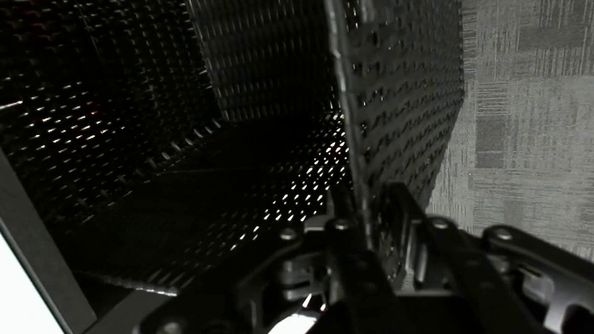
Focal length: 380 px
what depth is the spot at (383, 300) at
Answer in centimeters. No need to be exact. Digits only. 8
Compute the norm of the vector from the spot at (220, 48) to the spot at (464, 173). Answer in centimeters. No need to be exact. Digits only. 118
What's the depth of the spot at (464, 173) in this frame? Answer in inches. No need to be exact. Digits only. 54
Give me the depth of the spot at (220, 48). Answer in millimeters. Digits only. 459
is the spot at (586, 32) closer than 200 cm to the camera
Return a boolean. True
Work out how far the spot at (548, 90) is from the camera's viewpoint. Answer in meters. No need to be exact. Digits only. 1.15
